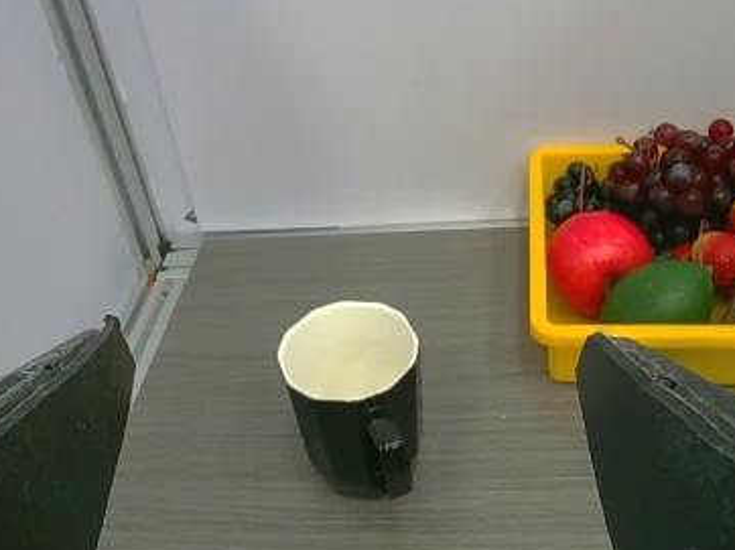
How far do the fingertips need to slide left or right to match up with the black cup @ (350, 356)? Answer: 13 mm to the left
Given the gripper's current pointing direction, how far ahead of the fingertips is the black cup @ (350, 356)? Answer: 197 mm
